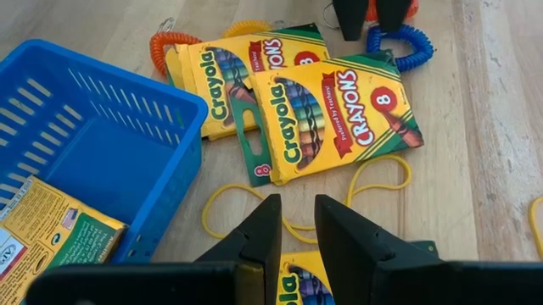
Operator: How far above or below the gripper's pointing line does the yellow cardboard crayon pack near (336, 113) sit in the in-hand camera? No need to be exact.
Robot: up: 2 cm
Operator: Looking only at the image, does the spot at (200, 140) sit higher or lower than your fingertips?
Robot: higher
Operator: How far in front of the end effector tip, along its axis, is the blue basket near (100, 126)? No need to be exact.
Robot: 9 cm
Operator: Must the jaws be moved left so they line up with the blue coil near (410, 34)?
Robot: no
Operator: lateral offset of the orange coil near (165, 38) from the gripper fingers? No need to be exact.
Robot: left: 9 cm
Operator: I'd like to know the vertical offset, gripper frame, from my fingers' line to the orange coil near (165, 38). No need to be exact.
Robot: up: 7 cm
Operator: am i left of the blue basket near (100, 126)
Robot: no
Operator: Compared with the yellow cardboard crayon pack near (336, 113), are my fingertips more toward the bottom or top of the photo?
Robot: bottom
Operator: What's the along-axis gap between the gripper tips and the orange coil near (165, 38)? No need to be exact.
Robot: 13 cm
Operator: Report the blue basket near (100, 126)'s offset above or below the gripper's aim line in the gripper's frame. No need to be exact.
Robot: up: 1 cm
